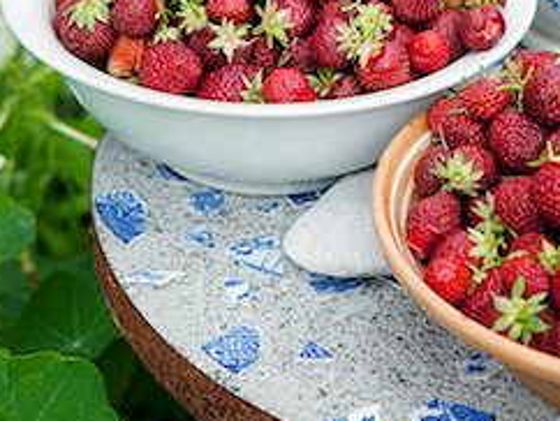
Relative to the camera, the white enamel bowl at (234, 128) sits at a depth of 1.07 metres.
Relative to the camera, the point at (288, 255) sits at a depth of 1.09 metres.
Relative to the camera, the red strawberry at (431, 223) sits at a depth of 1.02 metres.
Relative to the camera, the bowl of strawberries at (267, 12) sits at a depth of 1.08 metres.
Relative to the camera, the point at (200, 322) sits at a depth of 1.05 metres.
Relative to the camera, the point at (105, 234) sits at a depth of 1.11 metres.
